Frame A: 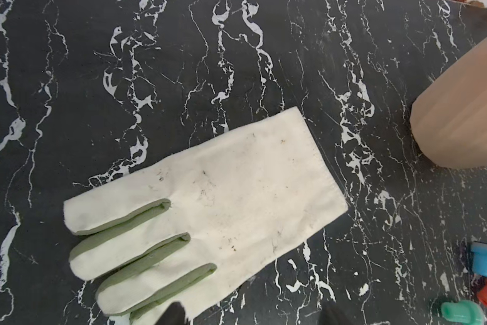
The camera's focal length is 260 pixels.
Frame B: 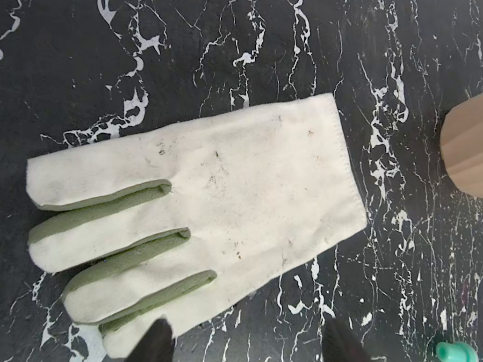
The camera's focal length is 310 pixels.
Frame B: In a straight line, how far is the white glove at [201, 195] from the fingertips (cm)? 14.6
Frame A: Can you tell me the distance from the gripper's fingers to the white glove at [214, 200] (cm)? 16.5
